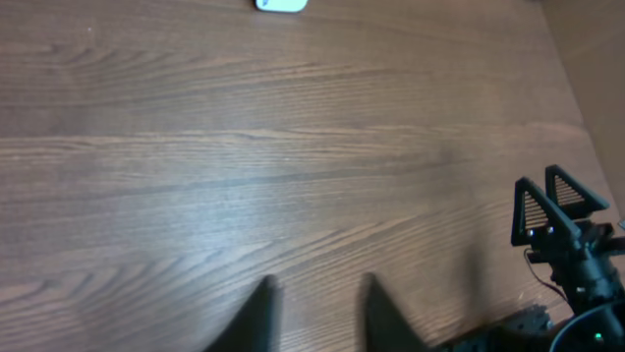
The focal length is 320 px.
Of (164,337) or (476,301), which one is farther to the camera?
(476,301)

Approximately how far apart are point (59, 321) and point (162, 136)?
0.756ft

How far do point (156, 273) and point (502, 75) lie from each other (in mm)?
803

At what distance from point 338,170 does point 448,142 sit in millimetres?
254

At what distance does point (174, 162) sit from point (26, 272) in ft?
0.614

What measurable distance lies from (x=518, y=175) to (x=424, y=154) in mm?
253

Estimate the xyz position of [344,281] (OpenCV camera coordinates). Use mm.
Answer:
(46, 153, 462)

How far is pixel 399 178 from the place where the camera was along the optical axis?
54.6cm

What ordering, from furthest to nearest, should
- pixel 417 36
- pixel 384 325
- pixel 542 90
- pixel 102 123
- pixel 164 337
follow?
pixel 542 90, pixel 417 36, pixel 102 123, pixel 164 337, pixel 384 325

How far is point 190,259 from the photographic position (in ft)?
1.284

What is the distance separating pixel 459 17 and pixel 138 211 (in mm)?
764

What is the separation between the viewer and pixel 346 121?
53.3 centimetres

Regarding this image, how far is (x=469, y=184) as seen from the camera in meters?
0.608

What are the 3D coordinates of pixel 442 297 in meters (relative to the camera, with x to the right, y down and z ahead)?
(0.214, 0.200, 0.521)

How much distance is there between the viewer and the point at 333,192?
491mm

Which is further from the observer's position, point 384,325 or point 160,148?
point 160,148

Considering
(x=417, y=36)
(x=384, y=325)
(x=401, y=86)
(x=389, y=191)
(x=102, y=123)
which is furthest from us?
(x=417, y=36)

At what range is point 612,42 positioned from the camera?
777 millimetres

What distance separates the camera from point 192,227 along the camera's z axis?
40.1cm

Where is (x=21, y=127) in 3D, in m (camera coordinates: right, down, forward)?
(-0.329, -0.055, 0.358)

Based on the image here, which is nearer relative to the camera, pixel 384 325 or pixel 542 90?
pixel 384 325

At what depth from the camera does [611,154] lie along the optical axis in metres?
0.788

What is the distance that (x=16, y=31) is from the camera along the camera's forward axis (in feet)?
1.246
